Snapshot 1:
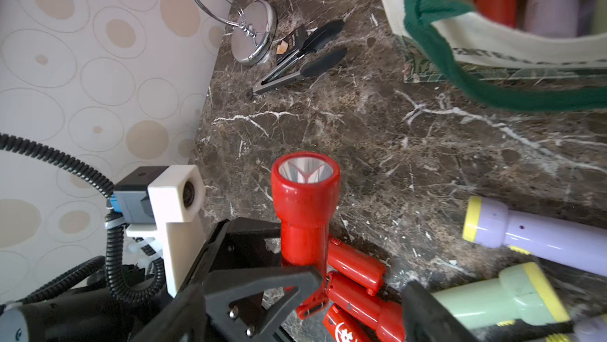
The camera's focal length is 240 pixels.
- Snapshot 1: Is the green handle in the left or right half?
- Right.
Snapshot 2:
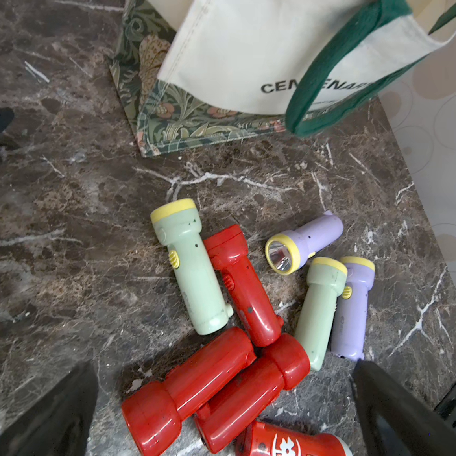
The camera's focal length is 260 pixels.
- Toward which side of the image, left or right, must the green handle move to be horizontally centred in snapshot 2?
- Left.
